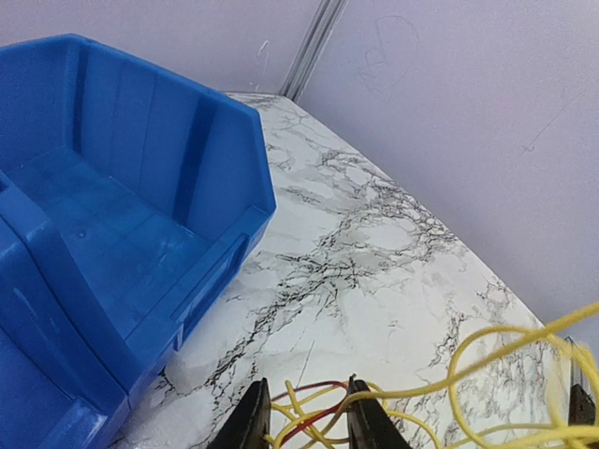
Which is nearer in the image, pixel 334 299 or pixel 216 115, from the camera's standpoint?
pixel 216 115

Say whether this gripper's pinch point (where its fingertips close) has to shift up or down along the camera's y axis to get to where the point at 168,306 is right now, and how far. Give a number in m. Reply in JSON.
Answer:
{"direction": "up", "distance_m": 0.019}

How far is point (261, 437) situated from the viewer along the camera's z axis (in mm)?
81

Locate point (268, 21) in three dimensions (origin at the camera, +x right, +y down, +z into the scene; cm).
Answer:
(-6.6, -37.2, 47.4)

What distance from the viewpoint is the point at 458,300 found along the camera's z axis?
323 mm

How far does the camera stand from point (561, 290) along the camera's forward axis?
0.39 metres

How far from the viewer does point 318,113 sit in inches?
24.53

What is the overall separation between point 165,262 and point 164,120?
99 millimetres

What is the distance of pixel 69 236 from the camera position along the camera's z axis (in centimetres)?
18.3

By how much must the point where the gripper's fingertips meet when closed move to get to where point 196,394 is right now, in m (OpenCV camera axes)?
(-0.063, 0.039, 0.062)

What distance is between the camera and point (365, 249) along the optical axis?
0.32m

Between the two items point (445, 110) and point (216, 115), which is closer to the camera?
point (216, 115)

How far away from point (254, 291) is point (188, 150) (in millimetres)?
111

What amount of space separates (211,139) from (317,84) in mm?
488

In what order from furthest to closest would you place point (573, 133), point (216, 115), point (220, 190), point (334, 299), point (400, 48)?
point (400, 48) → point (573, 133) → point (334, 299) → point (220, 190) → point (216, 115)

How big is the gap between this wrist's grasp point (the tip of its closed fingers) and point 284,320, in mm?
127

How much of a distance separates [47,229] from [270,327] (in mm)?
163

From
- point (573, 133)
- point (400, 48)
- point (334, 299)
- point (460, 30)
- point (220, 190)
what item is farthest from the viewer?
point (400, 48)

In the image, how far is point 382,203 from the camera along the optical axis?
41.4cm

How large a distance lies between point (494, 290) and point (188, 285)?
1.302ft

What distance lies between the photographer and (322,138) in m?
0.50

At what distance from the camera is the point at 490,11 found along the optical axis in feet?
1.17

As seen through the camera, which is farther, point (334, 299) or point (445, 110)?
point (445, 110)

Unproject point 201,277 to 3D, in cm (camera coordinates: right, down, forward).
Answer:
(-5.2, 2.3, 15.0)

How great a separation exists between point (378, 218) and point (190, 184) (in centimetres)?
24.0

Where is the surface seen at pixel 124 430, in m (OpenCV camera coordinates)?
(-0.093, 0.103, 0.122)

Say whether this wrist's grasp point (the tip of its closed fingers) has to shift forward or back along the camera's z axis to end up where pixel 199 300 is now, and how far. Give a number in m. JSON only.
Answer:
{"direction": "forward", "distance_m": 0.069}
